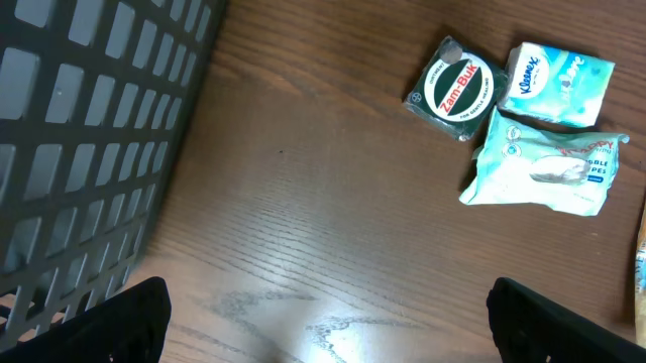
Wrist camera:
**Question:** How far must you still advance to be level with the Kleenex pack near [559, 79] (cm)? Roughly is fine. Return JSON.
**Answer:** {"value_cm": 20}

**Question:** Aligning with the grey lattice basket near [104, 56]. Lateral correction? Vertical correction (cm)? Roughly is fine. Return JSON. Use signs: + is right and up.
**Answer:** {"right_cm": -10, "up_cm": 6}

**Question:** In this camera frame, is the Kleenex pack near [559, 79] above or below where the gripper is pointing, i.e. should it move up or down? Return JSON.
**Answer:** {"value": "up"}

